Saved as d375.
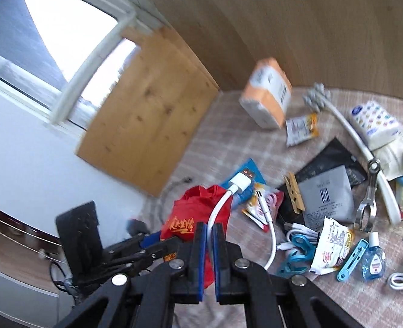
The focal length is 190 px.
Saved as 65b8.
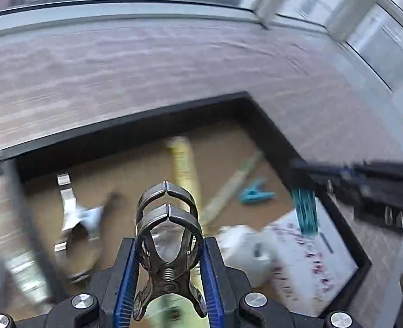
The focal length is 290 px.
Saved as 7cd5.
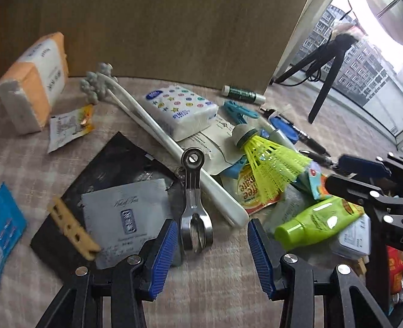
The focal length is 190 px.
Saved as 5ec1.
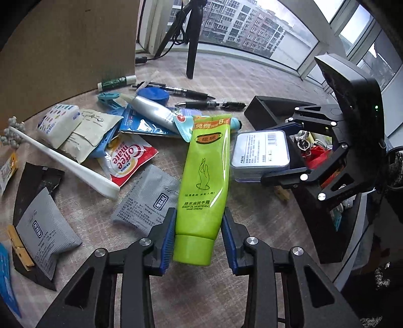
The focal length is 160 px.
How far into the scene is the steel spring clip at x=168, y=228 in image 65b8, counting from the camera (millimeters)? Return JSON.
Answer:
{"value_mm": 106}
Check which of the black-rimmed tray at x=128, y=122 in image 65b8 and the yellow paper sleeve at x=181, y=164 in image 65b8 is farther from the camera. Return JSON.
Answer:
{"value": "yellow paper sleeve"}
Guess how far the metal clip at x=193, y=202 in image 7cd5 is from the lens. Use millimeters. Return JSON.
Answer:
{"value_mm": 143}
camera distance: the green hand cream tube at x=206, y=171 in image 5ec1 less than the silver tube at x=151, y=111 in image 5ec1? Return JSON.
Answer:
{"value": true}
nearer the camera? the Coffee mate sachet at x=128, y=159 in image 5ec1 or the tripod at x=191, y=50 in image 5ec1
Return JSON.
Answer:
{"value": "Coffee mate sachet"}
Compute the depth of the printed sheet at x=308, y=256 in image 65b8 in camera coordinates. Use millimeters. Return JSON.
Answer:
{"value_mm": 307}
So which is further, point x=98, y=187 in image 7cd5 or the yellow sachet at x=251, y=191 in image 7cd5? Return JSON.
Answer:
{"value": "yellow sachet at x=251, y=191 in image 7cd5"}
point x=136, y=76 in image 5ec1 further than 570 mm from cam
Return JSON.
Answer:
{"value": false}
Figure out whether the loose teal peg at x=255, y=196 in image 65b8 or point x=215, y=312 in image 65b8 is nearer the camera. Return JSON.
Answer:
{"value": "point x=215, y=312 in image 65b8"}
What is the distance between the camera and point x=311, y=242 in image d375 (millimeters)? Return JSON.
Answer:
{"value_mm": 174}
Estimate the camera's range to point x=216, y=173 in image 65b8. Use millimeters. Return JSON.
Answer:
{"value_mm": 365}
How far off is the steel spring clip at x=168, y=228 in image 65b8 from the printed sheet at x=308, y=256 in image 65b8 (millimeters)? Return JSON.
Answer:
{"value_mm": 259}
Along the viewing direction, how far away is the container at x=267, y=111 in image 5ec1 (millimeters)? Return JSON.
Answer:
{"value_mm": 221}
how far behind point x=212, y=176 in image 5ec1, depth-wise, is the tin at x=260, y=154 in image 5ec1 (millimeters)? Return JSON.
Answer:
{"value_mm": 43}
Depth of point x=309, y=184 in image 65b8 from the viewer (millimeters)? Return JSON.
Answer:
{"value_mm": 190}
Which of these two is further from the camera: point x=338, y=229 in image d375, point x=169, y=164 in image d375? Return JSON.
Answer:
{"value": "point x=169, y=164 in image d375"}
